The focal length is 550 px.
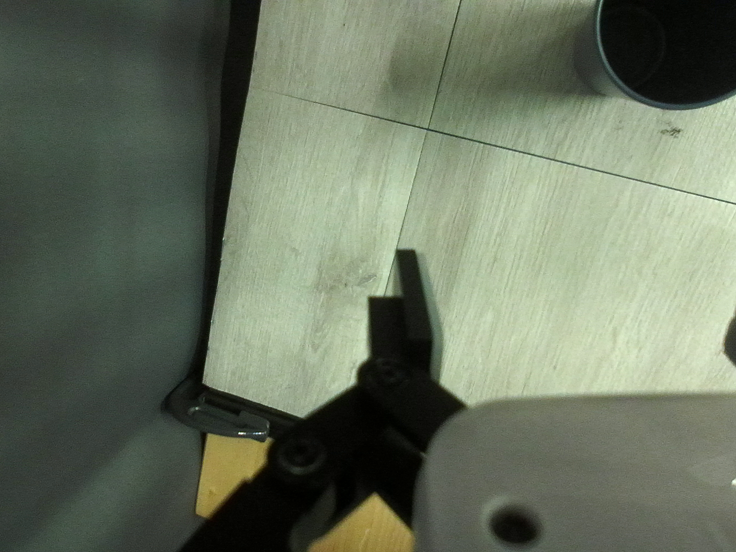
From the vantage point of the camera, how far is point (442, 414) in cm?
9.6

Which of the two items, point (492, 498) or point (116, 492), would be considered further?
point (116, 492)

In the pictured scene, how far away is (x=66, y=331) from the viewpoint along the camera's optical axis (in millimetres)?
378

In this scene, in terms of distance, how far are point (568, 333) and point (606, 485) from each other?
418mm

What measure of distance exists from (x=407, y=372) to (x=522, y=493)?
4.0 centimetres

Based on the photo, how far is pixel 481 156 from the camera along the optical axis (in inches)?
17.36

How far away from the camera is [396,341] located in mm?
120

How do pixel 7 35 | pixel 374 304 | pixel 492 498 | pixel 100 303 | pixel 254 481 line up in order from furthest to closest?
pixel 100 303 → pixel 7 35 → pixel 374 304 → pixel 254 481 → pixel 492 498

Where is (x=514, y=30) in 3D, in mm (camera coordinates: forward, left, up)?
(414, -110, 183)

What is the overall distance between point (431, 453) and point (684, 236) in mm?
423

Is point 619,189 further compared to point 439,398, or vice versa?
point 619,189

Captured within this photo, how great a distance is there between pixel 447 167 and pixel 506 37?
0.343ft

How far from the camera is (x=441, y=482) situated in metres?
0.07

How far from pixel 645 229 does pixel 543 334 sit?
4.51 inches

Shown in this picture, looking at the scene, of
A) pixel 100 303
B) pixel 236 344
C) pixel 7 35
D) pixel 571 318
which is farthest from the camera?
pixel 236 344

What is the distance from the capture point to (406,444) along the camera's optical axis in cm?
9.8

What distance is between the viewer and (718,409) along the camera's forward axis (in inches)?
3.13

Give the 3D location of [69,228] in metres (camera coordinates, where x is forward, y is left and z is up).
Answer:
(0.361, 0.198, 0.031)

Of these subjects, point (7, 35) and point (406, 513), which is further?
point (7, 35)

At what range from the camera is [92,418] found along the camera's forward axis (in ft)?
1.38

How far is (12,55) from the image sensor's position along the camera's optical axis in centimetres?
30.0

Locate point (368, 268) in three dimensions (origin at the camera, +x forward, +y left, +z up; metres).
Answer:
(0.483, 0.000, 0.007)

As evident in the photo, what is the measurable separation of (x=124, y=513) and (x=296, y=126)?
1.221 feet
